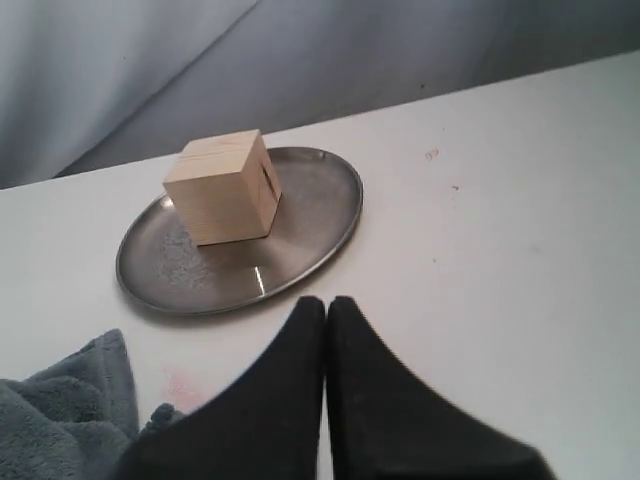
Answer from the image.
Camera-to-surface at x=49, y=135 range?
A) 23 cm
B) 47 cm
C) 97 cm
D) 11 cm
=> C)
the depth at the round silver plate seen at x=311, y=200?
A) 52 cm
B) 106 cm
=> A)
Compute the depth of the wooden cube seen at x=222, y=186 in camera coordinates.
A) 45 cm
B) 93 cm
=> A)
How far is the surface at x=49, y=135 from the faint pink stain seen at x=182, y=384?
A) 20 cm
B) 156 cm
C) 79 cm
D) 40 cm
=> C)
